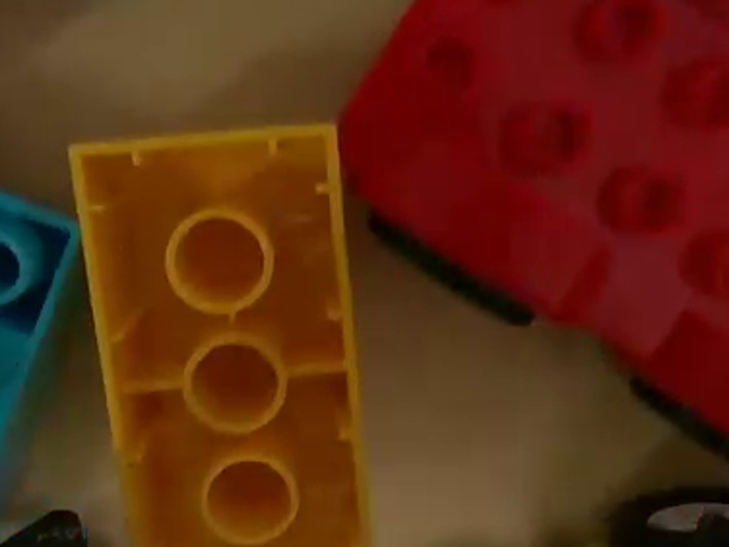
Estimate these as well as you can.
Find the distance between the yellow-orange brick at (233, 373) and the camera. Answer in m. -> Approx. 0.10 m
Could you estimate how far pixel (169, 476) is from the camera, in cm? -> Approx. 10 cm
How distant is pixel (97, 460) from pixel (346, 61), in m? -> Approx. 0.07 m
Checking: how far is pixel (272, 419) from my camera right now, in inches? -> Approx. 4 in
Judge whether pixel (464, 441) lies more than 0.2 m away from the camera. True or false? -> False
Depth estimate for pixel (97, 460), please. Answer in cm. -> Approx. 12 cm
